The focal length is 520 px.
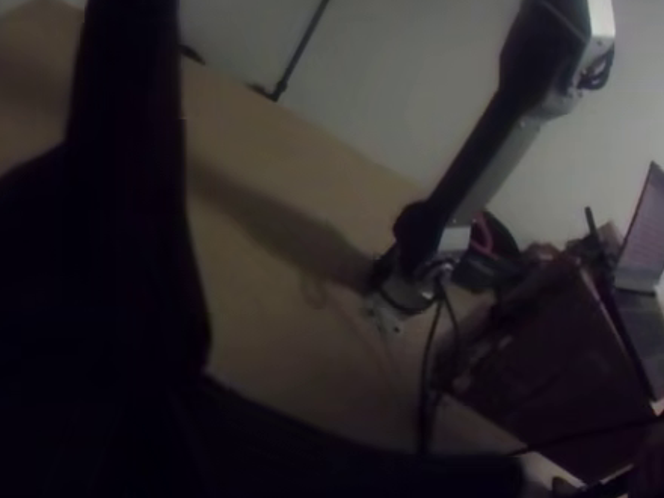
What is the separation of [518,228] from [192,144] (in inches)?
77.43

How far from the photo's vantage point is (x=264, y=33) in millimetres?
1438

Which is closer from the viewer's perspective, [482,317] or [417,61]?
[482,317]

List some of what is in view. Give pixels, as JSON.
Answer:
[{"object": "cloth", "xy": [133, 103]}]

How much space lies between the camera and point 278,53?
1.471 meters

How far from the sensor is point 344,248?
26.73 inches

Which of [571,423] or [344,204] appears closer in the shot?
[344,204]

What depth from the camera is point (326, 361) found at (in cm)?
55.3

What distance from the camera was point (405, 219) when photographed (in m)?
0.589

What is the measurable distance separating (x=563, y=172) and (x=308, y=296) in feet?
6.055

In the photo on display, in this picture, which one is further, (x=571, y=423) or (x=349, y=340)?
(x=571, y=423)

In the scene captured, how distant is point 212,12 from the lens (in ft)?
4.704

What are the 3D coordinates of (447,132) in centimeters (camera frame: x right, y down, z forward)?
(37.8, -35.2, 158.6)

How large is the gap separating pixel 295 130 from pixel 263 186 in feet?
0.541

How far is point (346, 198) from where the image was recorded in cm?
74.9

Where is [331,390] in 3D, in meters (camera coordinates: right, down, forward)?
(0.004, 0.145, 0.533)

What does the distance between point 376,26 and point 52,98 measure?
3.390 ft

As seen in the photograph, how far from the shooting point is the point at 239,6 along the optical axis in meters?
1.403
